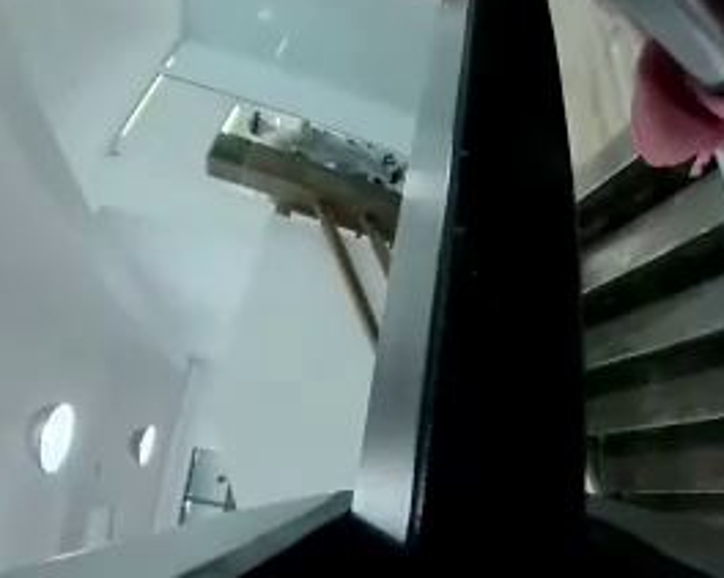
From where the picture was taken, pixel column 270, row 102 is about 3.33 meters away.
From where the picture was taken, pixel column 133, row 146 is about 2.95 meters away.
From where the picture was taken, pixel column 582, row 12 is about 1.57 meters away.
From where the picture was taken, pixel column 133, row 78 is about 2.95 meters away.
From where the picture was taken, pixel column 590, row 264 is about 1.37 meters away.
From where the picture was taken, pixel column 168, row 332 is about 5.62 meters away.
